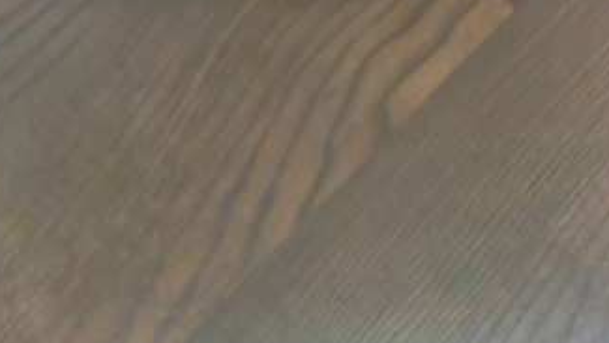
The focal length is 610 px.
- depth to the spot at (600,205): 0.36 m
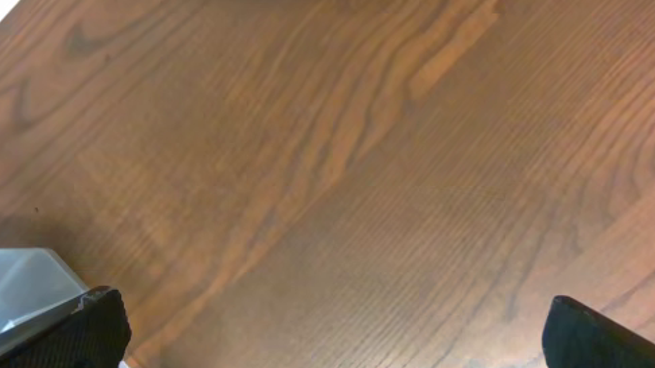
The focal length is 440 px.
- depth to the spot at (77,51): 0.41 m
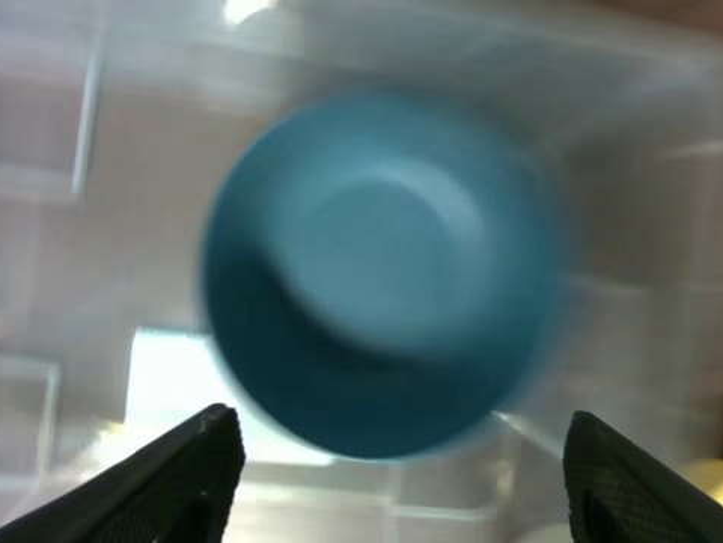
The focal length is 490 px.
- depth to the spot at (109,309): 0.30 m
